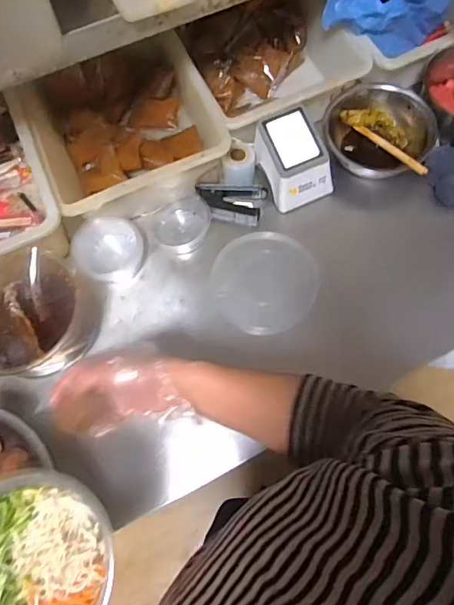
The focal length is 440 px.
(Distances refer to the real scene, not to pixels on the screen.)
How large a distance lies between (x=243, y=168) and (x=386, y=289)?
1.335 ft

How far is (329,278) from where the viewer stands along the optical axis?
96.7 cm

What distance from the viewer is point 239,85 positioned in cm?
81.1

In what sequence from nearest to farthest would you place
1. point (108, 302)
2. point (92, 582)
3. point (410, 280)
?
1. point (92, 582)
2. point (108, 302)
3. point (410, 280)

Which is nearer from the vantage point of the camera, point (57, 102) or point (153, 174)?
point (153, 174)

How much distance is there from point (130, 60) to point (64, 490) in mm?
728

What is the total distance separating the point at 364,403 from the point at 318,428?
51 mm

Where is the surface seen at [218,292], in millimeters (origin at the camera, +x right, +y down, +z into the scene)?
(-11, -20, 720)

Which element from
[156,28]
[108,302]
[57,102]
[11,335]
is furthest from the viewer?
[57,102]

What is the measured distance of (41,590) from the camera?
40.4 centimetres

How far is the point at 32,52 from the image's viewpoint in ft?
1.617

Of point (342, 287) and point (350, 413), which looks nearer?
point (350, 413)

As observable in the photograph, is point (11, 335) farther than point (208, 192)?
No

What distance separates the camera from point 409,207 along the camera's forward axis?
77.8 centimetres

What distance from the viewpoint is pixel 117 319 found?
70.6 centimetres

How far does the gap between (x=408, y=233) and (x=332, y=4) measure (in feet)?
1.356

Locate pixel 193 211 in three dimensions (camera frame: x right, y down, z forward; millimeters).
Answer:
(-52, -154, 732)

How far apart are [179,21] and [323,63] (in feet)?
1.150

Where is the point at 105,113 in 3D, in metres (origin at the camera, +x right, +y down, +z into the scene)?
(-0.221, -0.353, 0.819)

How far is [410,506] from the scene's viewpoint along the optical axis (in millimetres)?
229

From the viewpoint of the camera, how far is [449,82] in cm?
75.7

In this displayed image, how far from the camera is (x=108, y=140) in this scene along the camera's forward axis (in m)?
0.762

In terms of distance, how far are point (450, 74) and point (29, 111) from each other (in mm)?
748
